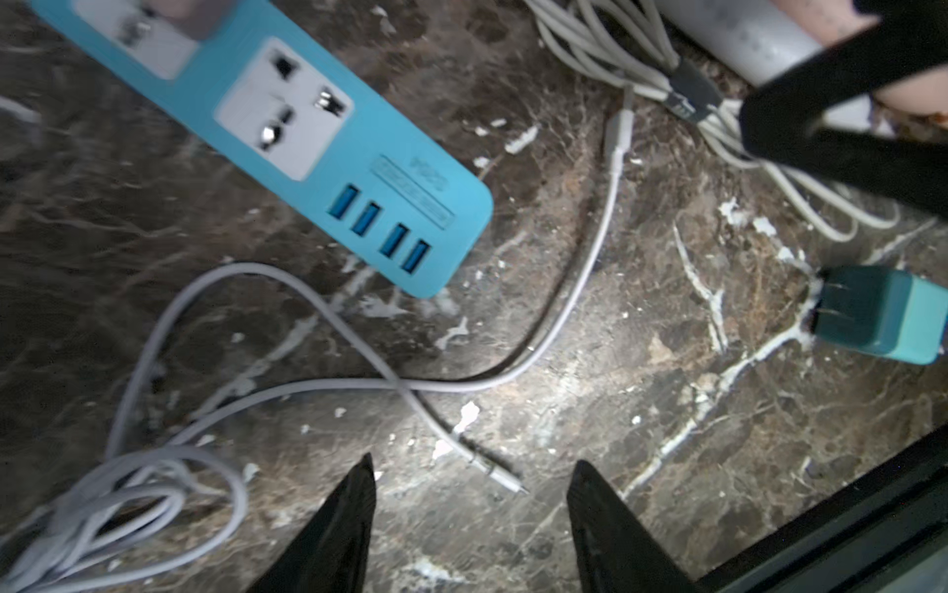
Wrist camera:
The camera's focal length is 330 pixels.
The three-part move needed to put the fingertips on the teal power strip seen at (287, 129) is 62 mm to the left, 82 mm up and 64 mm forward.
